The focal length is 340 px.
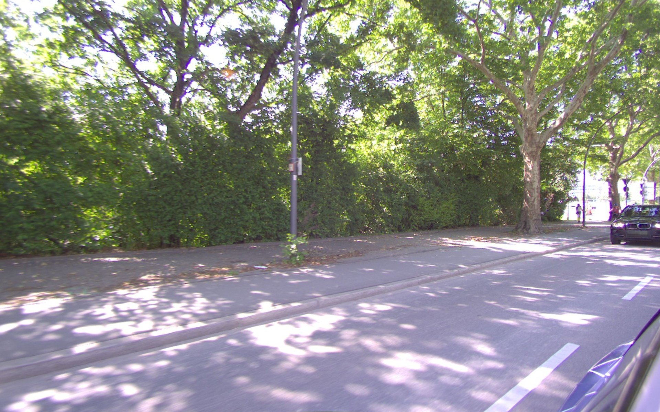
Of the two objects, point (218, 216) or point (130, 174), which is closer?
point (130, 174)

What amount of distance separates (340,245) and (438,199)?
8.66 metres

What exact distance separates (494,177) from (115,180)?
23.0m

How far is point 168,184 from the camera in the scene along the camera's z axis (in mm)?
9246

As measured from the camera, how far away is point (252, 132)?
33.7 feet

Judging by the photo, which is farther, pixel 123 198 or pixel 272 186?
pixel 272 186

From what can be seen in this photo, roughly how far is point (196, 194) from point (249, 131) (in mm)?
2780

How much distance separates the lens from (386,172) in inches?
646

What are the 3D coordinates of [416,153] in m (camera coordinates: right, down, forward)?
(4.97, -2.55, 18.68)

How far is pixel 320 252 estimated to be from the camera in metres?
9.93

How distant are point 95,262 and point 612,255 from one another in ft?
47.4

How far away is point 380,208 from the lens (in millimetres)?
15696

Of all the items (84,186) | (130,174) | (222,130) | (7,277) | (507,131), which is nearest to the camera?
(7,277)

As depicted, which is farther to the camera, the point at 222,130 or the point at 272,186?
the point at 272,186

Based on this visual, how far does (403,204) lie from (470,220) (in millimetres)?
6987

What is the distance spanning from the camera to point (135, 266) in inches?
284

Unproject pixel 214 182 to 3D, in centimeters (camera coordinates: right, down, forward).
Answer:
(-329, -55, 1009)

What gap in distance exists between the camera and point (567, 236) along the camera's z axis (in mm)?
15922

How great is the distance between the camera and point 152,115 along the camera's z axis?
30.8 ft

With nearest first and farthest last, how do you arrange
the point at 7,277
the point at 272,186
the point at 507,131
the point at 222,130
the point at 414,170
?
1. the point at 7,277
2. the point at 222,130
3. the point at 272,186
4. the point at 414,170
5. the point at 507,131

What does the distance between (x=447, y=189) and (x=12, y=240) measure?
17087mm

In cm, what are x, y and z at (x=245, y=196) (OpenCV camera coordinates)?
(-255, -18, 1088)

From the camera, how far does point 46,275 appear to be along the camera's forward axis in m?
6.27
